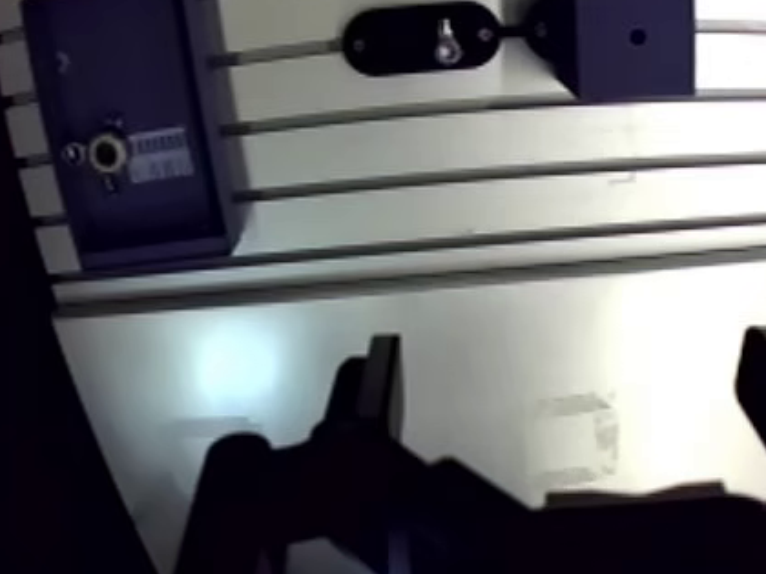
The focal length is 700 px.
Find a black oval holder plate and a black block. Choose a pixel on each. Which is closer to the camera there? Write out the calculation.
Black oval holder plate: pixel (393, 35), depth ≈ 43.6 cm
Black block: pixel (610, 20), depth ≈ 38.0 cm
Compare the depths: 38.0 < 43.6
Closer to the camera: black block
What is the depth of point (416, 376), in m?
0.544
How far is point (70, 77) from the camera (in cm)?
43.7
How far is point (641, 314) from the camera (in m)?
0.532
